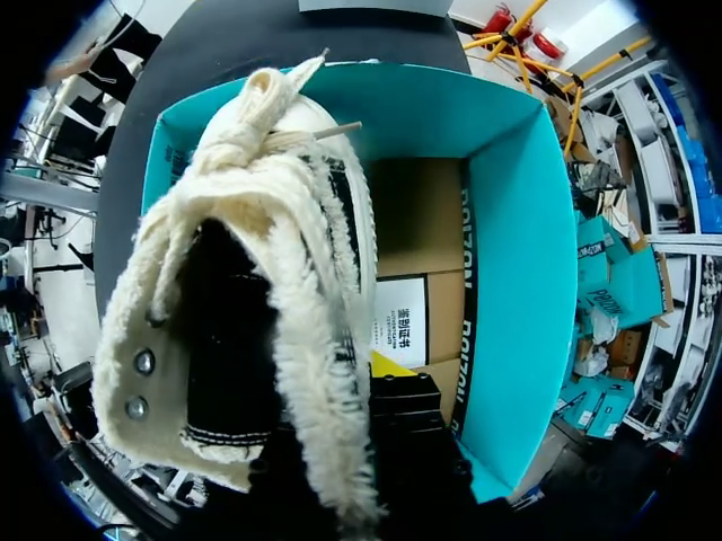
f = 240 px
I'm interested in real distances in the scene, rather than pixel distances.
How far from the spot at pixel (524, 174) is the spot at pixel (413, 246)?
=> 14.2 cm.
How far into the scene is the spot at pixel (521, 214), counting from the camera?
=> 17.1 cm.
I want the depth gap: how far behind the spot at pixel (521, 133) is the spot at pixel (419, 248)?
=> 11.1 cm.
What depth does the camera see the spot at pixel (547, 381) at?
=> 13.5 cm.
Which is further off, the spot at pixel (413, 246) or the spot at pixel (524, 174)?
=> The spot at pixel (413, 246).
